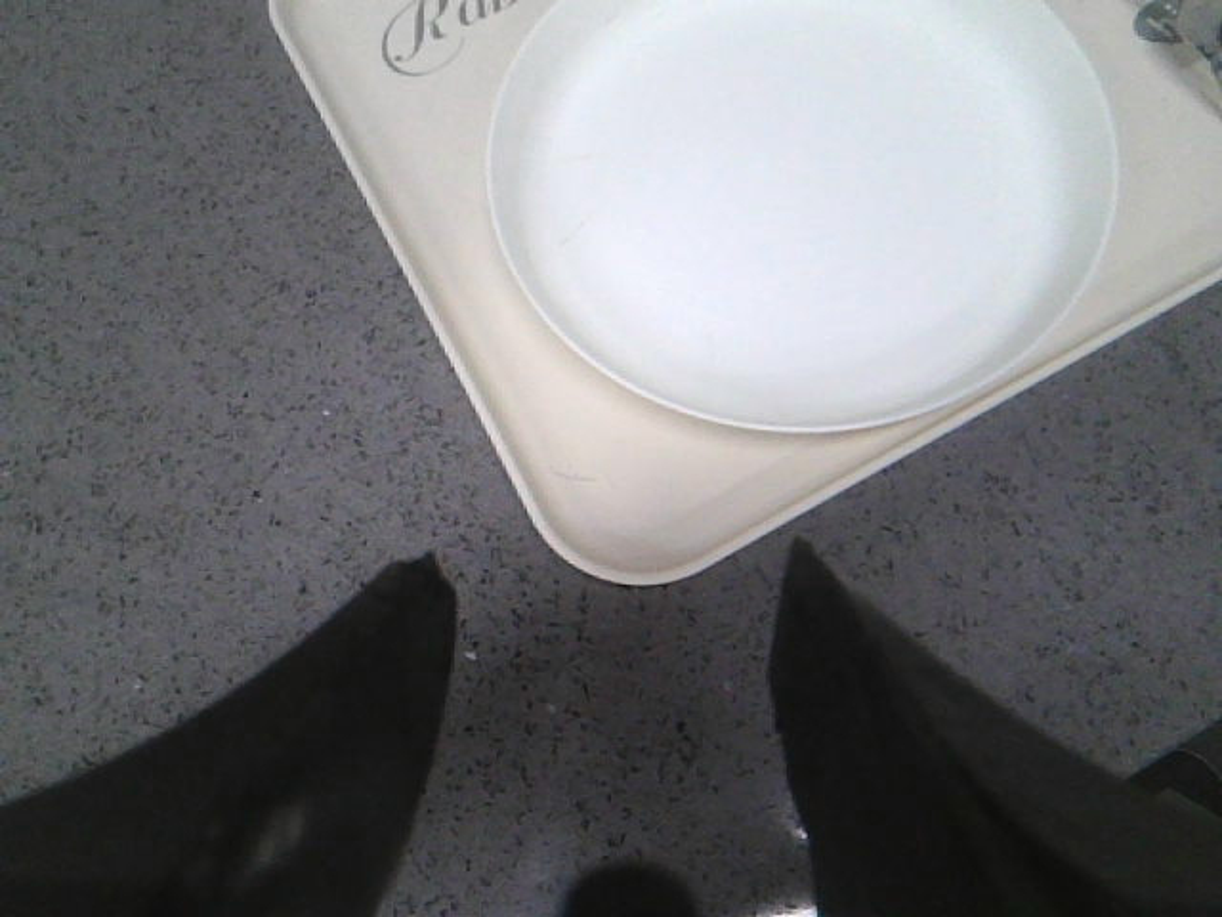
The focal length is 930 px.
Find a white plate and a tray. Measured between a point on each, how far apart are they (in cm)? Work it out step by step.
White plate: at (795, 214), depth ≈ 29.5 cm
Tray: at (642, 491), depth ≈ 26.8 cm
Offset in the image plane ≈ 9.8 cm
Depth offset = 29.5 - 26.8 = 2.7 cm
Distance = √(offset in the image plane² + depth offset²) = √(9.8² + 2.7²) = 10.2 cm
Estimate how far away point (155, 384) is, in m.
0.293
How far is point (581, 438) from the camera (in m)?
0.275
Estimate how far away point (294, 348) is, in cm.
29.4
